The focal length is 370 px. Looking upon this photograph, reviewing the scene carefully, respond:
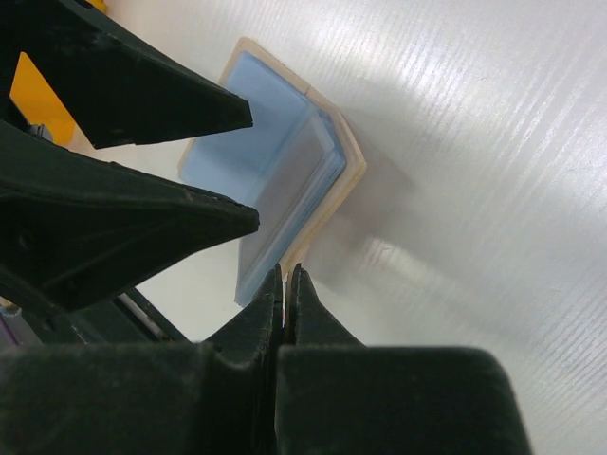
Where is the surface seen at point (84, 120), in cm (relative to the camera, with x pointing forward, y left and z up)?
(16.4, 9.9, 4.9)

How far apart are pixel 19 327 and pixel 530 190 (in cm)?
53.7

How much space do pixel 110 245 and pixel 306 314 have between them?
0.241 feet

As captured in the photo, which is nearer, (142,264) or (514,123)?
(142,264)

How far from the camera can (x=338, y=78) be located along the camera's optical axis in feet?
0.67

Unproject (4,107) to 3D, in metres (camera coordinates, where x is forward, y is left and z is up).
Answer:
(0.129, 0.106, 0.043)

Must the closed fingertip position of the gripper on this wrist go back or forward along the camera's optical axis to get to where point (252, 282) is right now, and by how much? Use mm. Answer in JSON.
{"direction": "forward", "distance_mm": 30}

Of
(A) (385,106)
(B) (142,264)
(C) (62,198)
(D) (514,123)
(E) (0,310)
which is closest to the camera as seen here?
(C) (62,198)

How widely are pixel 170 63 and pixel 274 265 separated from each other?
0.324 ft

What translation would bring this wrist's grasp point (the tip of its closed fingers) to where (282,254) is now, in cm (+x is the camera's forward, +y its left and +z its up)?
(1.8, 0.5, 0.8)

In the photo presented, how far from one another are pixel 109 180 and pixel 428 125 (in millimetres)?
147

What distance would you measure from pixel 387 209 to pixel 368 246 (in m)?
0.02

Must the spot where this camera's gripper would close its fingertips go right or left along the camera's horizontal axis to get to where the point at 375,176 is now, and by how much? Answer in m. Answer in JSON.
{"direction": "right", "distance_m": 0.044}

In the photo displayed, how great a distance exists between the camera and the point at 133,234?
0.13 m

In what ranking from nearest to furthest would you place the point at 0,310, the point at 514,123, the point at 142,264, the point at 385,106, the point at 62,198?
the point at 62,198
the point at 142,264
the point at 514,123
the point at 385,106
the point at 0,310

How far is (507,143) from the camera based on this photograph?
0.17 meters

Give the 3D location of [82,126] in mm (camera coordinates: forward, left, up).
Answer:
(166, 101, 47)

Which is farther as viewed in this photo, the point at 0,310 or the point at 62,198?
the point at 0,310

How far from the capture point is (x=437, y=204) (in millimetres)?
189

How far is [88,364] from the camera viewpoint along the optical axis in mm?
34

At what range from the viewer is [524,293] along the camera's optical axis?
0.18 m

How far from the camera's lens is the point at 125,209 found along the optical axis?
117mm

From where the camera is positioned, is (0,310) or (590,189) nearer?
(590,189)

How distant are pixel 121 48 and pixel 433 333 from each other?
197mm

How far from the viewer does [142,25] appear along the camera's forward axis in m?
0.27

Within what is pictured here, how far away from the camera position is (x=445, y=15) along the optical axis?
0.575 feet

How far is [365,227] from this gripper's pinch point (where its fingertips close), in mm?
76
